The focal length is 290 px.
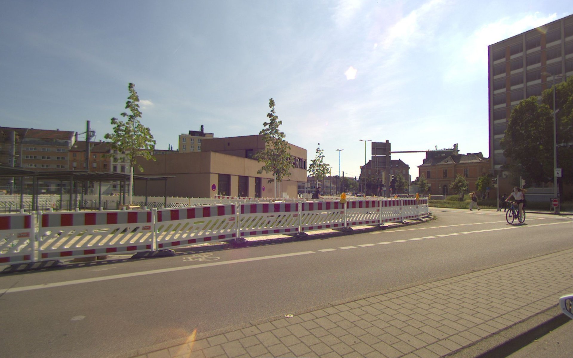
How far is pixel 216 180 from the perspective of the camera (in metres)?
24.9

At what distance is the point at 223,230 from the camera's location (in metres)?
10.6

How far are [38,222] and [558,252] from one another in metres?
10.6

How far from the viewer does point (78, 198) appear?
24046mm

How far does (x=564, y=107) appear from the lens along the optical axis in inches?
1619

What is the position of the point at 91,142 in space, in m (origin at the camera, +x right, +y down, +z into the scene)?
(-16.68, -3.17, 24.84)

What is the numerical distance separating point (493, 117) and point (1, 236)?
295 feet

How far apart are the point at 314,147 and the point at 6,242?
2225 cm

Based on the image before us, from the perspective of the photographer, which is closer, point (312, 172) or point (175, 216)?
point (175, 216)

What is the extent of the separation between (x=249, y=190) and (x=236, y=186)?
2.03 meters

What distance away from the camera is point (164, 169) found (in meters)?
26.0

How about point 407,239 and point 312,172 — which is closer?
point 407,239

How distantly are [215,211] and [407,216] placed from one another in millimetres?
10051

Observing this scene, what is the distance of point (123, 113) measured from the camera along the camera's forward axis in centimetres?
1229

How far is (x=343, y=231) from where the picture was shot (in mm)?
10472

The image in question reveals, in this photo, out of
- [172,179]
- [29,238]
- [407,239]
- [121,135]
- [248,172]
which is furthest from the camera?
[248,172]

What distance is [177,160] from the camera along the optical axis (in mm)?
25441

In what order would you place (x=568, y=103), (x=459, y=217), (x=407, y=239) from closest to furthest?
1. (x=407, y=239)
2. (x=459, y=217)
3. (x=568, y=103)

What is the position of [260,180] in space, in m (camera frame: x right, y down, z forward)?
(-3.02, -0.03, 31.73)

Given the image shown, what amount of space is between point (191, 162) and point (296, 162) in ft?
61.2

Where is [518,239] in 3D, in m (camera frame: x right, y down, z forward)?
(6.69, 1.62, 8.54)

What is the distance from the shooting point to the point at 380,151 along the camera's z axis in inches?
1078

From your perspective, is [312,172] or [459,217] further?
[312,172]
